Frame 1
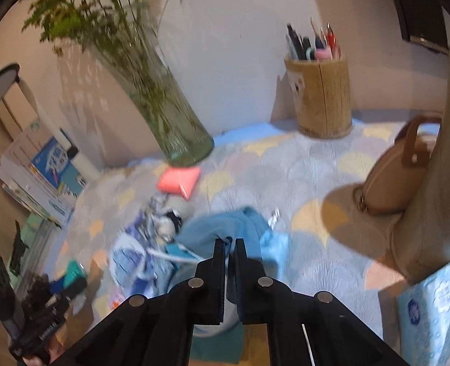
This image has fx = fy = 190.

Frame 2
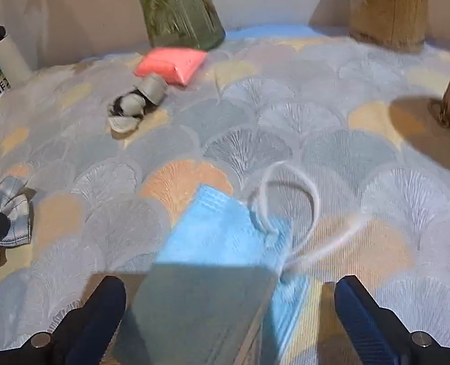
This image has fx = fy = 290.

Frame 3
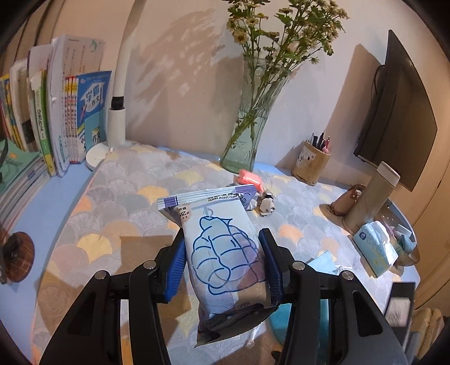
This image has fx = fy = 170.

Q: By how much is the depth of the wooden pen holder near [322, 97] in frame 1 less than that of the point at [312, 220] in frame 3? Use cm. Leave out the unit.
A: 14.8
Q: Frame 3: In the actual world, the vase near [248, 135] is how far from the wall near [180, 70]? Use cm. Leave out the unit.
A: 24.3
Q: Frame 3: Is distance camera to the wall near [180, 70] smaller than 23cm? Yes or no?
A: No.
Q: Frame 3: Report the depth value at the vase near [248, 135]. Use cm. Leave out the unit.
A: 41.8
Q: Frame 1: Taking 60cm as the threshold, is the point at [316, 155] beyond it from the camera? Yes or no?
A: No.
